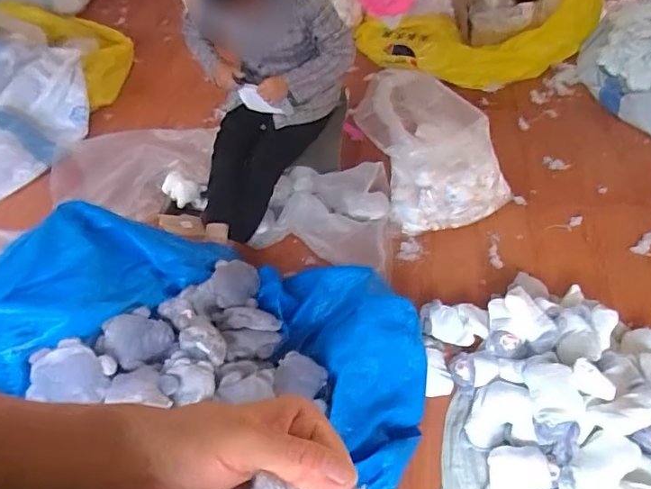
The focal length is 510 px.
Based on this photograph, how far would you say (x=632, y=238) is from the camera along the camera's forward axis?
1.66 meters

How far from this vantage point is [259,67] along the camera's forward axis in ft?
6.04

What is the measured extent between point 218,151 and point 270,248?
419mm

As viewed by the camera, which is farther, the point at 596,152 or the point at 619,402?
the point at 596,152

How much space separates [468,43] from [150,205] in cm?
164.6

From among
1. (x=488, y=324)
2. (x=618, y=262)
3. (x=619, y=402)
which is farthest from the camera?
(x=618, y=262)

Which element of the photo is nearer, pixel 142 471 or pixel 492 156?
pixel 142 471

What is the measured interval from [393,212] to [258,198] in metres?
0.52

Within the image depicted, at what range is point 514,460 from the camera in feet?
3.88

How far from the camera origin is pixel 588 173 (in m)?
1.90

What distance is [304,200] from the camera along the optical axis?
190.0 cm

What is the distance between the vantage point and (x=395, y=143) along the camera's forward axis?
5.826ft

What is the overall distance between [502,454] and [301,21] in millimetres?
1448

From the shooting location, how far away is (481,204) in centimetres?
170.3

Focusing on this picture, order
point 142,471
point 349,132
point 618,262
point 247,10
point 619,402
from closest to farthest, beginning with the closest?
1. point 142,471
2. point 619,402
3. point 618,262
4. point 247,10
5. point 349,132

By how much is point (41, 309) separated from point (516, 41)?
217.8 cm

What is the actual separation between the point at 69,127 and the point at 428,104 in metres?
1.72

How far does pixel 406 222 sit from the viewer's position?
5.994 ft

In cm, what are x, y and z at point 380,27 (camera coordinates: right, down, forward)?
(29.0, -110.6, 260.3)

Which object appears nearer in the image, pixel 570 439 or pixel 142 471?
pixel 142 471

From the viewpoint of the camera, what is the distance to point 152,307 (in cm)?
150.0

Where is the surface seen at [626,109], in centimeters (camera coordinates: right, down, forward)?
(127.6, -57.4, 202.9)

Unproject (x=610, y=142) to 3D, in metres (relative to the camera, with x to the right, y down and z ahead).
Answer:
(1.177, -0.420, 1.977)
